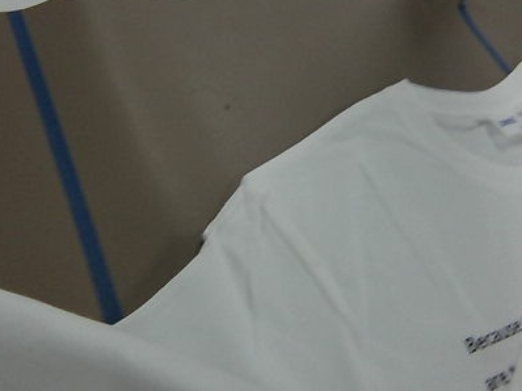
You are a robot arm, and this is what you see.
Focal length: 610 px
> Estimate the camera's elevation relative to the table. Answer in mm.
The lens's height over the table is 317 millimetres.
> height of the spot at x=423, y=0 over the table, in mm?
The spot at x=423, y=0 is 0 millimetres above the table.
